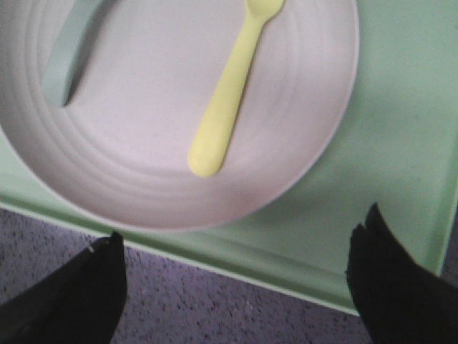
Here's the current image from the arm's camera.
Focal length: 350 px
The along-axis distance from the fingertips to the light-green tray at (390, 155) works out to 0.12 m.
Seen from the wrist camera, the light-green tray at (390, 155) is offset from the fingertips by 0.10 m right.
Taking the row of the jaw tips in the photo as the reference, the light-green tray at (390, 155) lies above it.
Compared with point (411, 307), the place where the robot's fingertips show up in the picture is higher.
